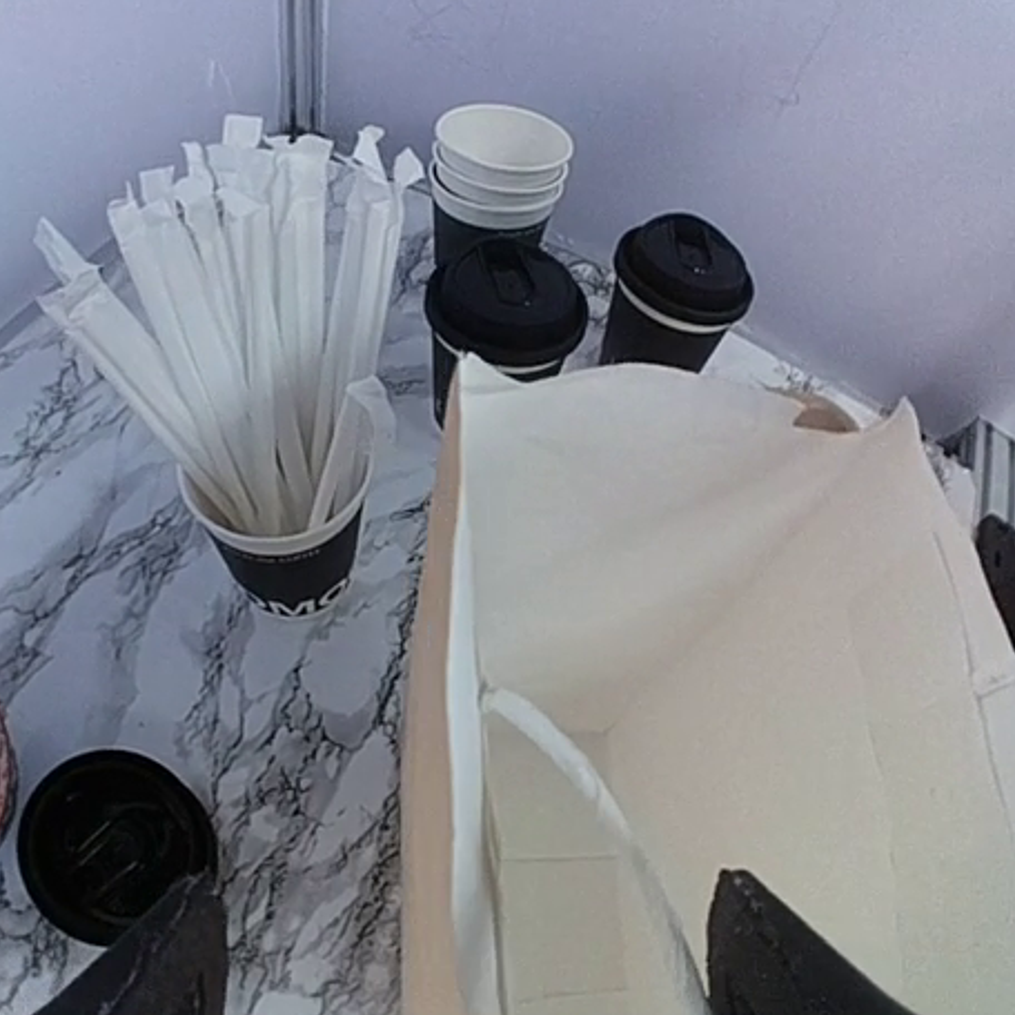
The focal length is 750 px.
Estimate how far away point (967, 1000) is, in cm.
11.6
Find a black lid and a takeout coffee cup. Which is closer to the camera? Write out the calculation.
Black lid: pixel (112, 826), depth ≈ 30.4 cm
Takeout coffee cup: pixel (506, 303), depth ≈ 37.7 cm
Compare the depths: 30.4 < 37.7
Answer: black lid
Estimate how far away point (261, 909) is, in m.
0.320
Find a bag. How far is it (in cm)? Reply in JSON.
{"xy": [715, 648], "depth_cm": 25.6}
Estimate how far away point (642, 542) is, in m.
0.219
